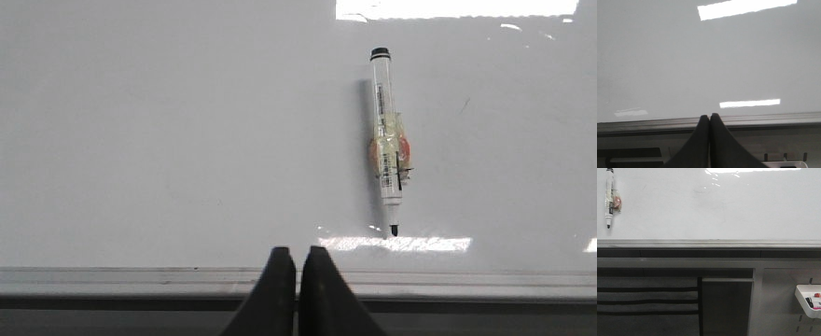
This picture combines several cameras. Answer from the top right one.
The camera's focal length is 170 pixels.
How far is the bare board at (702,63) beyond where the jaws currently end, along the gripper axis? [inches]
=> 8.8in.
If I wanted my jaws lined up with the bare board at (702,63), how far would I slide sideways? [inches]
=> Left: 0.5in.
